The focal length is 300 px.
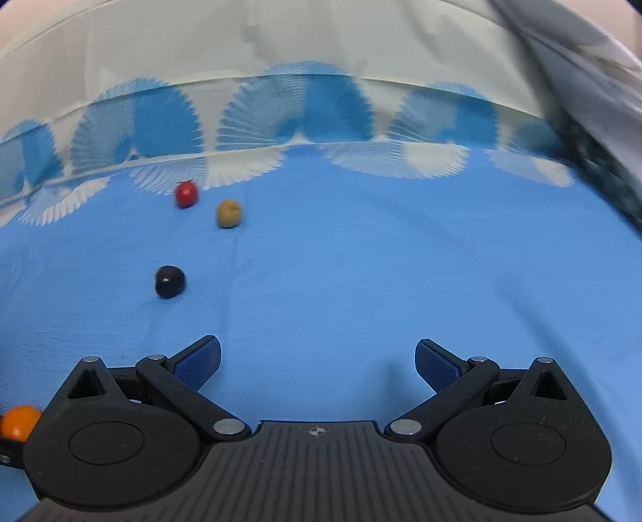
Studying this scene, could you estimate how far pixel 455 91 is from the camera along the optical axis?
1.491ft

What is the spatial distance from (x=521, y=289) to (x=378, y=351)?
146 millimetres

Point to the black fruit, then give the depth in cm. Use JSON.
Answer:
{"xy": [169, 281], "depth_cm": 21.6}

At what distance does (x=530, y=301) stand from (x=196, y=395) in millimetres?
249

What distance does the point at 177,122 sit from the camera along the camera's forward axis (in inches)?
16.49

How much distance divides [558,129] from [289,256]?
0.730 metres

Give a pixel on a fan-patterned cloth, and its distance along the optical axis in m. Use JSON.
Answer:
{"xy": [304, 108], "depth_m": 0.444}

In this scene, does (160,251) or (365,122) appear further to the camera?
(365,122)

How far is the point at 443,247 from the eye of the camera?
262 mm

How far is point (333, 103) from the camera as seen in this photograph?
445 mm

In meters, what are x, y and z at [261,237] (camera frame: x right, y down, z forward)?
(-0.053, -0.030, 0.277)

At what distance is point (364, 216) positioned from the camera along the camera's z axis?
0.303 metres

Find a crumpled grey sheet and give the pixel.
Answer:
(593, 60)

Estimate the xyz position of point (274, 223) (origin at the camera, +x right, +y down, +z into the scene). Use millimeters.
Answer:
(-43, -44, 294)

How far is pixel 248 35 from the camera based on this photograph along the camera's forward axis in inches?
14.61

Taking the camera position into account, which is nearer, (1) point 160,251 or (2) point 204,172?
(1) point 160,251

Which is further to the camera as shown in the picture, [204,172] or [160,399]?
[204,172]

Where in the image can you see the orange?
(17,421)

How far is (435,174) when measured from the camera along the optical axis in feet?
1.282

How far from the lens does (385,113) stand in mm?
462

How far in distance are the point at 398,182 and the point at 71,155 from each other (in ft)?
1.866

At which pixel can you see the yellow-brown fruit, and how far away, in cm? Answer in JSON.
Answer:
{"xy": [228, 213], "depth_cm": 28.3}
